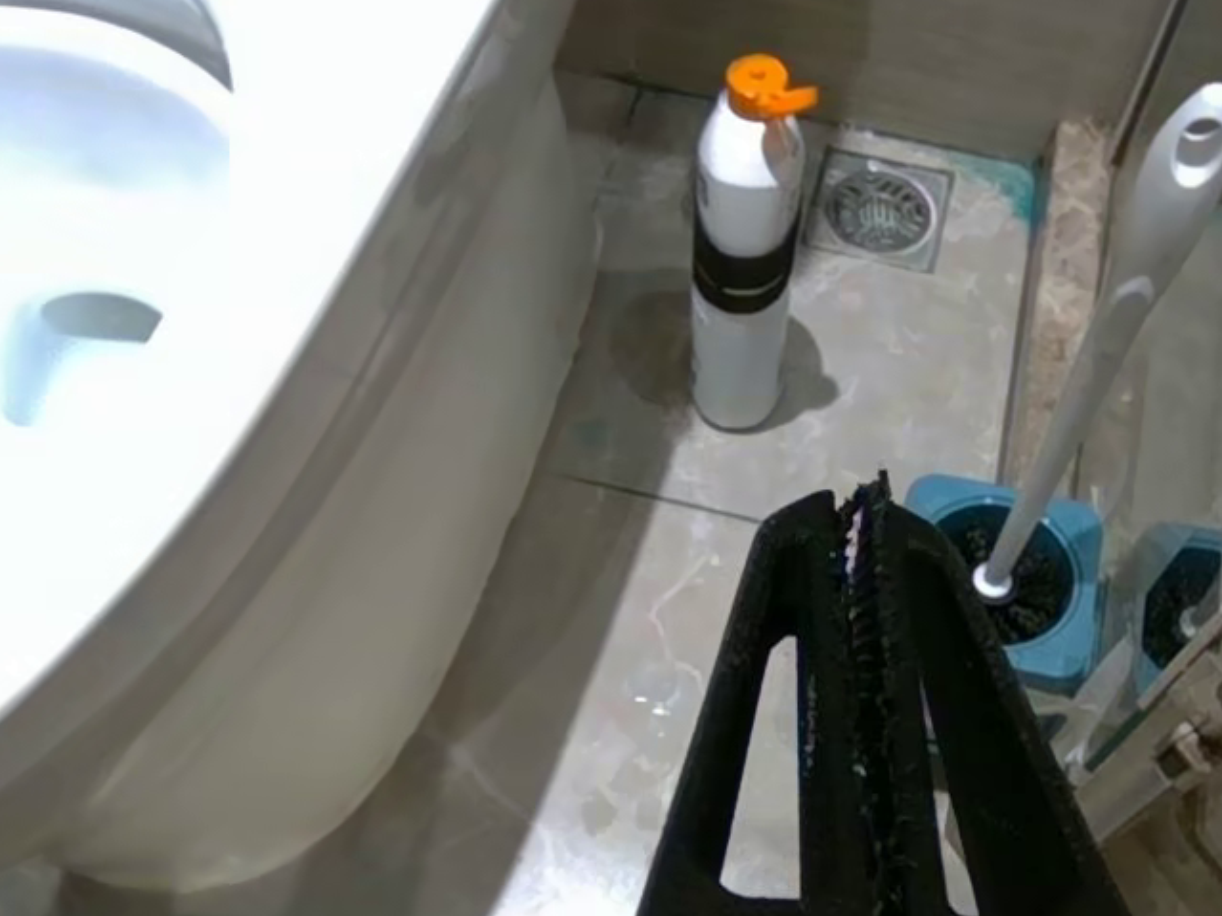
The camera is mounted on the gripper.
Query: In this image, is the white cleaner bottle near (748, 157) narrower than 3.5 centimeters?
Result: Nope
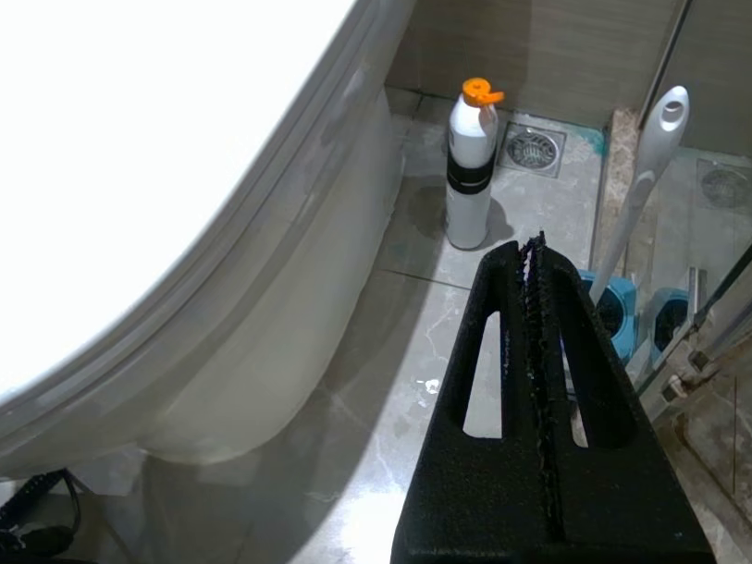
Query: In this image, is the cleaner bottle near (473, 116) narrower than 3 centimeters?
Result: Nope
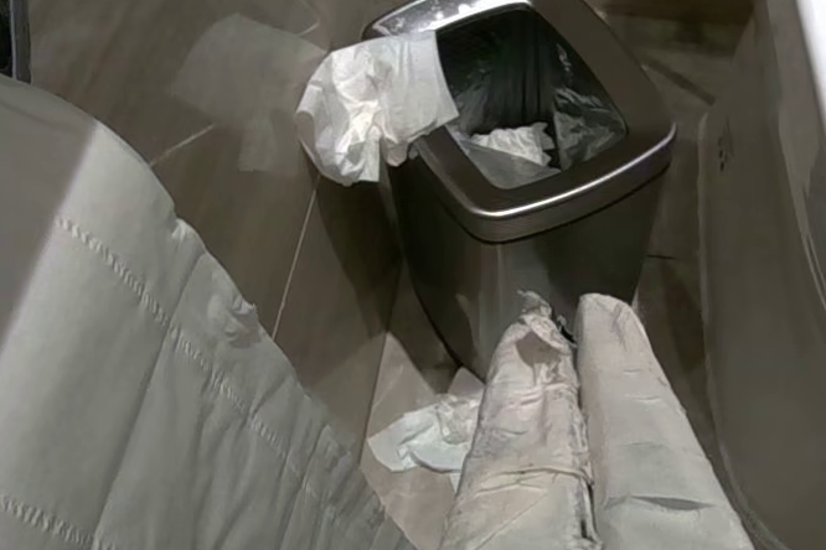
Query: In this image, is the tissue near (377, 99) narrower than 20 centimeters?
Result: Yep
